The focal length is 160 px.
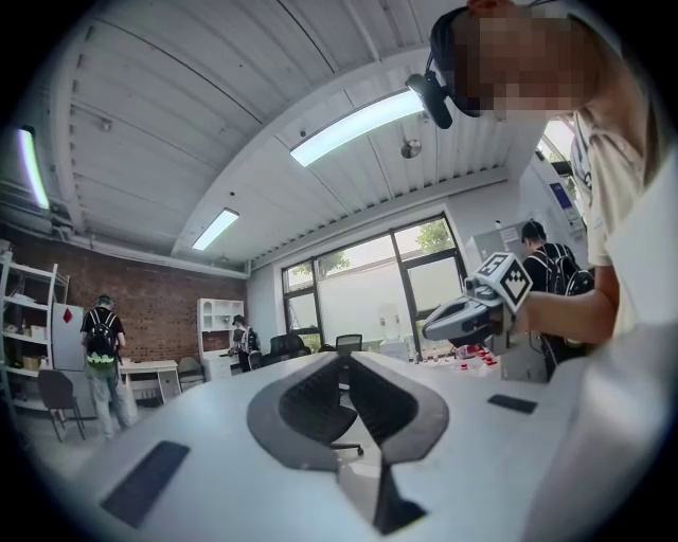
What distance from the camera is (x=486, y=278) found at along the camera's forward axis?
20.5cm

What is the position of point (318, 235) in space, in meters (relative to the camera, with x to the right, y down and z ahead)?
(-0.419, -0.674, 2.882)

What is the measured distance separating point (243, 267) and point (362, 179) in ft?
11.944

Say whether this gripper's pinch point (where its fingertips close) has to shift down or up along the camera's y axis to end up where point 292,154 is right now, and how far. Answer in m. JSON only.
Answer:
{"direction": "up", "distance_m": 0.995}

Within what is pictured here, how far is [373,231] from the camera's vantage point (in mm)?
2670

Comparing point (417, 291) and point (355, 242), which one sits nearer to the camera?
point (417, 291)

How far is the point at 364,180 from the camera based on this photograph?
1.915 m

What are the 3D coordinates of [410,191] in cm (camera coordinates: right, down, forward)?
(107.7, -125.9, 220.7)

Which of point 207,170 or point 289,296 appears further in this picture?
point 289,296

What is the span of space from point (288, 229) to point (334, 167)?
144.9 cm

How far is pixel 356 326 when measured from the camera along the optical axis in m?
2.749

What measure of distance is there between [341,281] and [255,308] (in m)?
2.247

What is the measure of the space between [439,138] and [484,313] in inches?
82.57

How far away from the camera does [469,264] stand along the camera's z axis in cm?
179.5

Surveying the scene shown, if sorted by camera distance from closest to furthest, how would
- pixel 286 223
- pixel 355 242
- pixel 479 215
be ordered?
pixel 479 215, pixel 286 223, pixel 355 242

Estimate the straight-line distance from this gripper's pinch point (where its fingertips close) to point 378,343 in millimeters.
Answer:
2752

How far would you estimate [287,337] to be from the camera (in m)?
1.433

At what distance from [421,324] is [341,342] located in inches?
50.13

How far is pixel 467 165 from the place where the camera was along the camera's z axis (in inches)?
65.33

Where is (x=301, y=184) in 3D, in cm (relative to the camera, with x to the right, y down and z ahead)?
(-49.4, -109.1, 181.5)

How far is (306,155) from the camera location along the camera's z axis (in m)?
1.114

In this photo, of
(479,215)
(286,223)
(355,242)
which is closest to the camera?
(479,215)

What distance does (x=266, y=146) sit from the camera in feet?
4.006

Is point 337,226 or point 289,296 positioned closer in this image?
point 337,226

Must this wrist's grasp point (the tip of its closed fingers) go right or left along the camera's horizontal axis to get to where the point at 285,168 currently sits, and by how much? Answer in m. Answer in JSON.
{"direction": "left", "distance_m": 0.622}

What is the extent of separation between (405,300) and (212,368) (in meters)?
3.530

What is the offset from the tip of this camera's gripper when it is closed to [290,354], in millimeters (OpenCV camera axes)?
(-486, 731, 1273)
